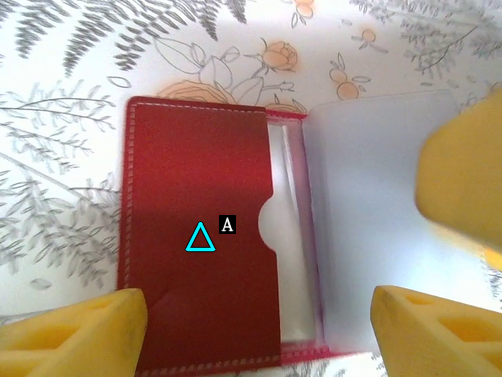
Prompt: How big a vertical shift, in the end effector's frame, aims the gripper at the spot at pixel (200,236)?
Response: Up: 0.6 cm

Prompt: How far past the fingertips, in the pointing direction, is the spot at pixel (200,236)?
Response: Approximately 2.6 cm

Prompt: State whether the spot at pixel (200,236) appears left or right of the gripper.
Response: Left

